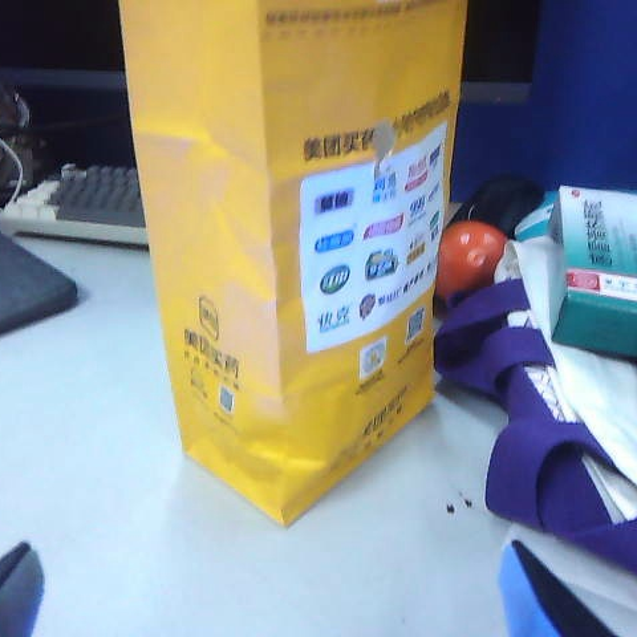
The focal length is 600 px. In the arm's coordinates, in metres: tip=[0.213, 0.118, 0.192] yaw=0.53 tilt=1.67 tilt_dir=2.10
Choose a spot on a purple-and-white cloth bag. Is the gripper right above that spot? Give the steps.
Purple-and-white cloth bag: at (572, 439)
Spot straight below the gripper: below the picture
Offset right in the picture ≈ 0.124 m
Offset up in the picture ≈ 0.173 m
Picture right, in the arm's axes = (cos(yaw), sin(yaw)) = (cos(0.53), sin(0.53)) = (0.863, 0.506)
Picture up, in the arm's axes = (-sin(yaw), cos(yaw)) = (-0.506, 0.863)
Move = offset right × picture right + offset up × picture up = 0.124 × (0.863, 0.506) + 0.173 × (-0.506, 0.863) = (0.019, 0.212) m
Goal = tip + move = (0.213, 0.118) + (0.019, 0.212) = (0.232, 0.330) m
Distance to move = √(0.019² + 0.212²) = 0.213 m
Lined up (within 0.02 m)? 0.213 ≥ 0.02, so no
